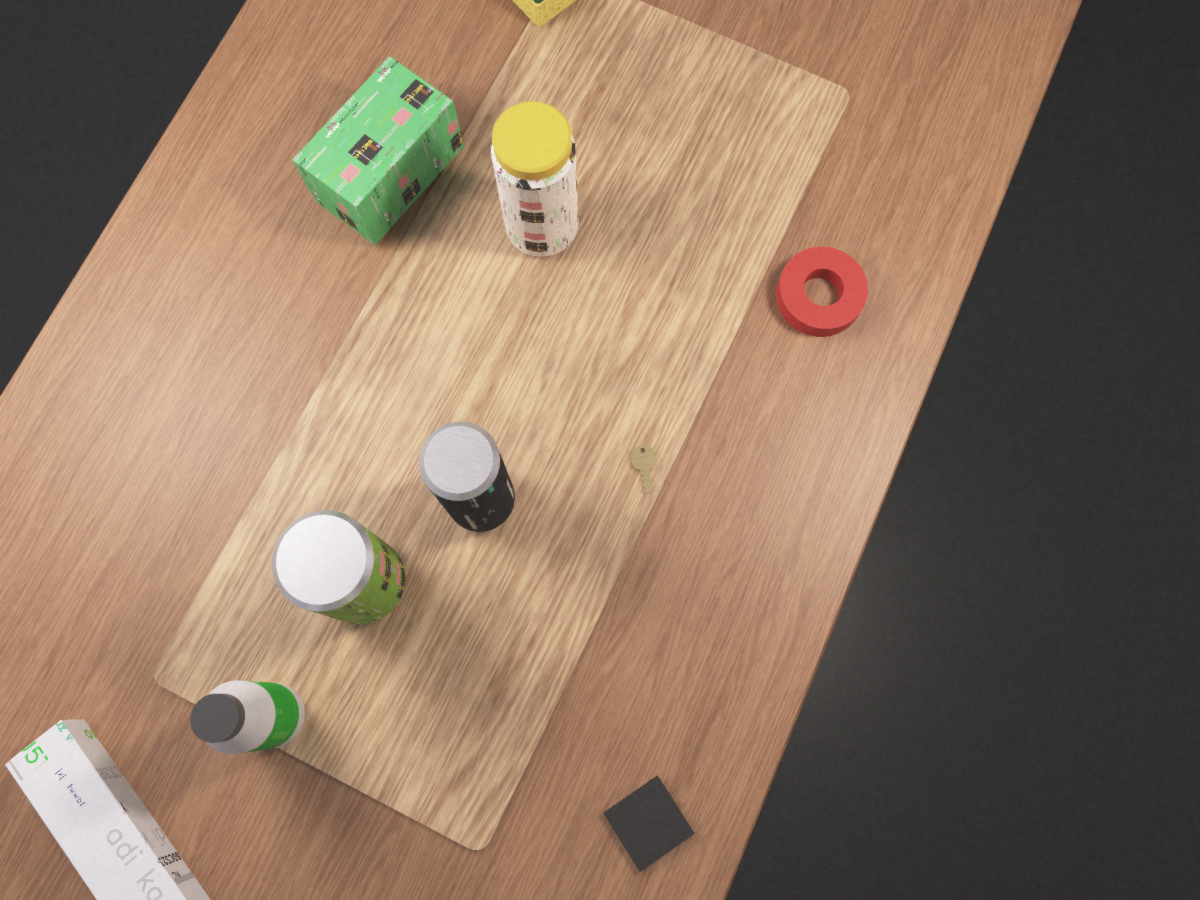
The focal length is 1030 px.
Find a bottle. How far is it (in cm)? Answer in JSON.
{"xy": [248, 716], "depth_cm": 65.9}
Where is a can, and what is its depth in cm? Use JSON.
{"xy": [337, 568], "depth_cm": 66.1}
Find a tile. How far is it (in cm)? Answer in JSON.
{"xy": [648, 823], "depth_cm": 73.8}
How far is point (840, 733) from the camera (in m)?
1.44
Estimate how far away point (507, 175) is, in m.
0.73
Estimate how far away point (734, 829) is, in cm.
74.2
